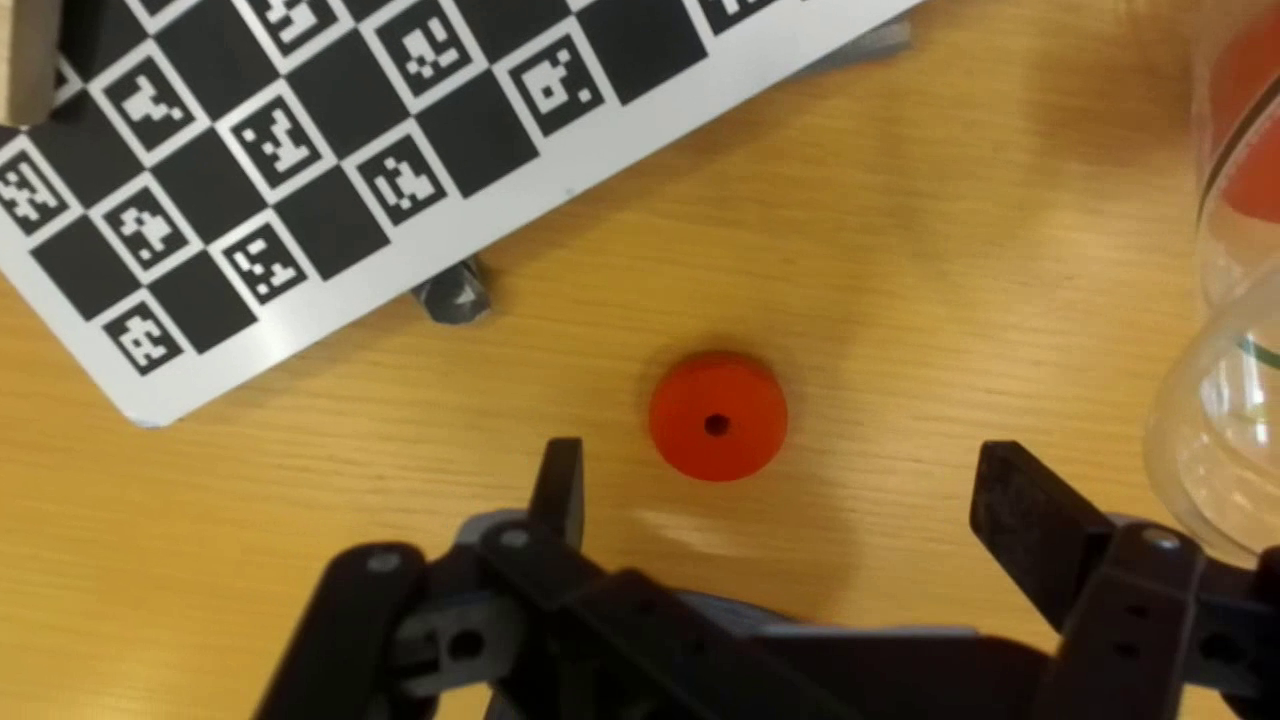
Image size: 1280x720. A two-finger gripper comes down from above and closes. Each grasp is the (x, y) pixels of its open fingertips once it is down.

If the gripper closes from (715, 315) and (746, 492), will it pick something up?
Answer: Yes

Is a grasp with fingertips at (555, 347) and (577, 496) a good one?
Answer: No

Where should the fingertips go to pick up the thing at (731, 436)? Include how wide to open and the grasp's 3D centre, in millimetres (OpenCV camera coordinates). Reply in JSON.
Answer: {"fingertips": [[611, 421], [826, 400]], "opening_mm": 59, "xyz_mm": [20, 13, 201]}

